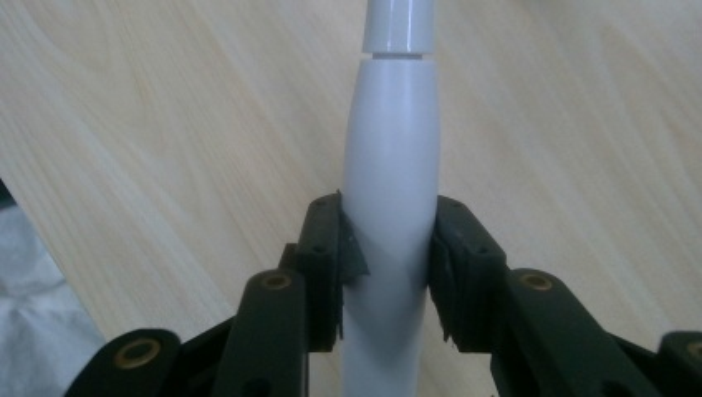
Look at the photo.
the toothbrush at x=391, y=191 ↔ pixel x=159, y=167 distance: 12.0 cm
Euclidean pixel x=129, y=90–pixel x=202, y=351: 14.0 cm
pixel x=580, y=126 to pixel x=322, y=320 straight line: 15.4 cm
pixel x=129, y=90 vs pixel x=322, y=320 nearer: Pixel x=322, y=320
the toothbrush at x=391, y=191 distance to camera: 8.2 cm
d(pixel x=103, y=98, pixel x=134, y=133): 2.1 cm
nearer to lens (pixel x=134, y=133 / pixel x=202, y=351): Pixel x=202, y=351
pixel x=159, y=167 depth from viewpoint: 15.7 cm
